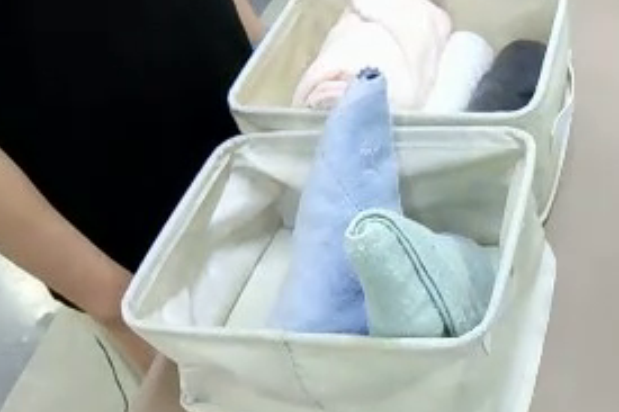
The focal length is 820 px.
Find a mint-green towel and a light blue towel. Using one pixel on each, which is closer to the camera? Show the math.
Mint-green towel: pixel (428, 280), depth ≈ 50.5 cm
Light blue towel: pixel (354, 167), depth ≈ 57.8 cm
Depths: 50.5 < 57.8
Closer to the camera: mint-green towel
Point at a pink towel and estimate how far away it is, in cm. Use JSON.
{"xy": [395, 32], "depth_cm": 71.8}
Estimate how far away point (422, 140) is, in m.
0.64
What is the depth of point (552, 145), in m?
0.69
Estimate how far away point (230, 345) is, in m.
0.54
